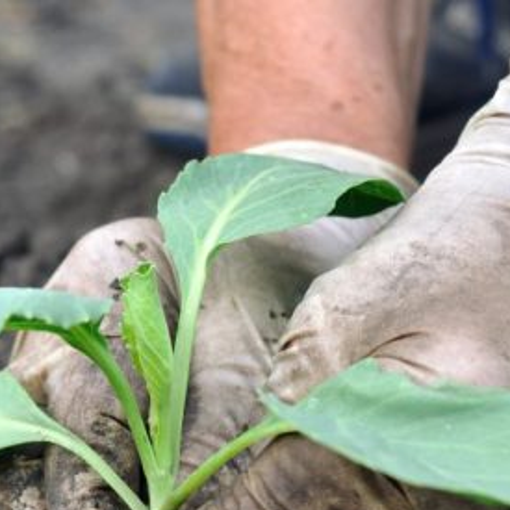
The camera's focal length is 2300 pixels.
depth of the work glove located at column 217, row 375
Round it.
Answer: Approx. 72 centimetres.
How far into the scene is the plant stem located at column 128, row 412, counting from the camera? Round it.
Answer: Approx. 69 centimetres.
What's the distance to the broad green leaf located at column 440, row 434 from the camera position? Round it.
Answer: Approx. 60 centimetres.
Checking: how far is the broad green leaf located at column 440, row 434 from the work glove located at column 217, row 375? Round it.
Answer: Approx. 13 centimetres.
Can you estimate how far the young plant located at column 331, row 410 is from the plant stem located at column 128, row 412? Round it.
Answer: Approx. 9 centimetres.
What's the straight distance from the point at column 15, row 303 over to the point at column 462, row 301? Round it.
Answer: Approx. 13 centimetres.
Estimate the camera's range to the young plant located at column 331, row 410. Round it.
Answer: Approx. 62 centimetres.
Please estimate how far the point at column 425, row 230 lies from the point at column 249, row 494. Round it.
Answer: Approx. 10 centimetres.
